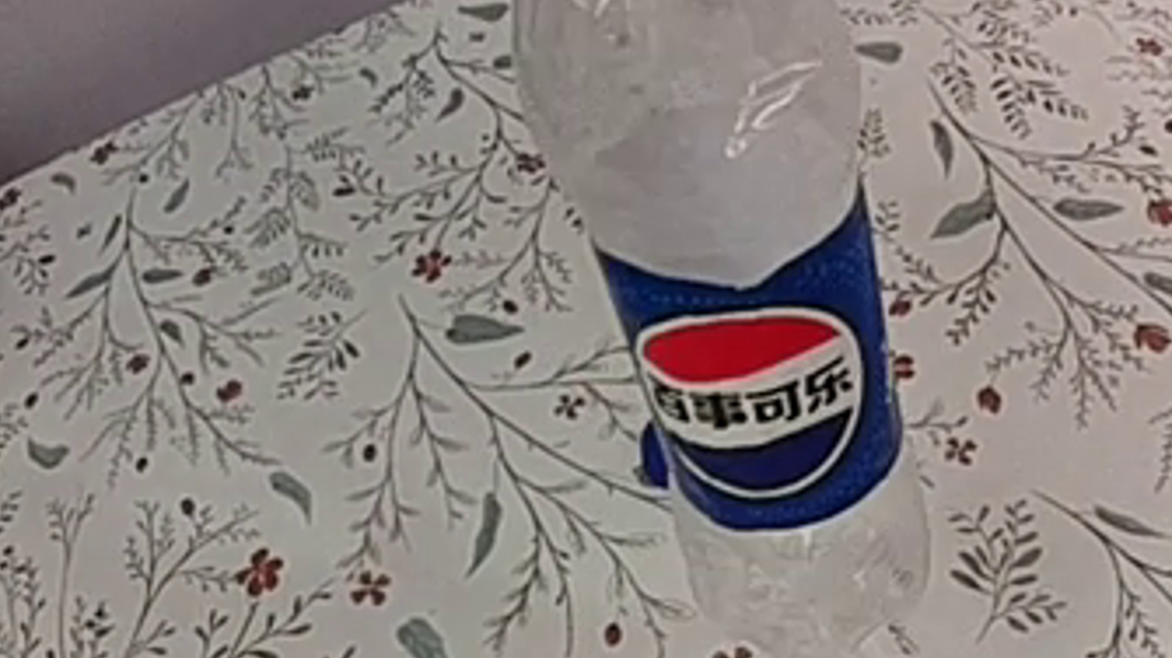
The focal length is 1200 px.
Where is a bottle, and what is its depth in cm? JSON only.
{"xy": [687, 78], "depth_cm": 19.4}
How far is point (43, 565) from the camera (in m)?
0.453
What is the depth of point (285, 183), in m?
0.593
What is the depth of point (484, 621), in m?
0.401
